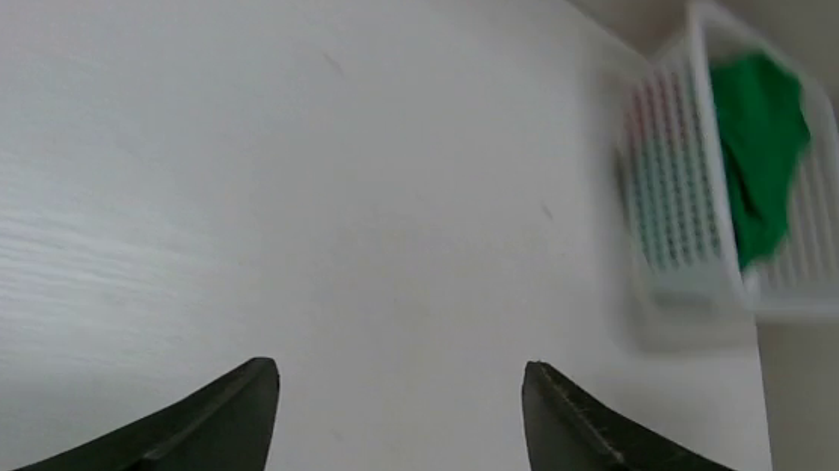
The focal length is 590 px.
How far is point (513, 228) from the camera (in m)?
0.447
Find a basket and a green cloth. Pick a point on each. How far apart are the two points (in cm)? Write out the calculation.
Basket: at (676, 192), depth: about 49.8 cm
Green cloth: at (764, 132), depth: about 53.9 cm
Difference in the image plane: about 11.9 cm
Depth difference = 53.9 - 49.8 = 4.1 cm
Distance = sqrt(difference in the image plane^2 + depth difference^2) = sqrt(11.9^2 + 4.1^2) = 12.6 cm
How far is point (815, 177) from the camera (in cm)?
68.0
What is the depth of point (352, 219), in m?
0.353
